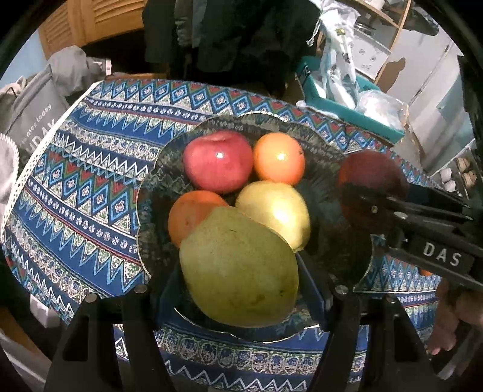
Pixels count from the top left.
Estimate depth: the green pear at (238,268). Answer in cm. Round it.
8 centimeters

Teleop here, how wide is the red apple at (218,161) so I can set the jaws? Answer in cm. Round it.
7 centimeters

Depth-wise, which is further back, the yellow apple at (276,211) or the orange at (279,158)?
the orange

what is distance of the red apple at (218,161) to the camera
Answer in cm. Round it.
16 centimeters

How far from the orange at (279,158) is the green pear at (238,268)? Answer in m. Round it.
0.14 meters

